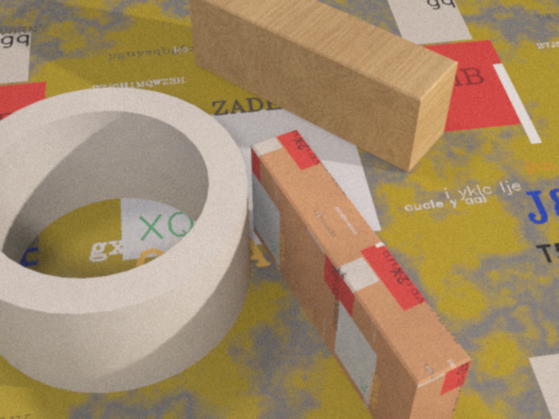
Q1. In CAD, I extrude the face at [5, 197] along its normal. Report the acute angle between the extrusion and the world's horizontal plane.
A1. 0 deg

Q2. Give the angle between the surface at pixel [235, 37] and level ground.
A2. 90 deg

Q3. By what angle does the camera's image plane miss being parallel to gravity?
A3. 49 deg

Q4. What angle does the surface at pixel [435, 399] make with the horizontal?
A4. 90 deg

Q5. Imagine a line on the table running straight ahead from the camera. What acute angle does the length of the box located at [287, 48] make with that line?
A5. 53 deg

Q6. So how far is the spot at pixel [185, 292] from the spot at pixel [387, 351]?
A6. 6.5 cm

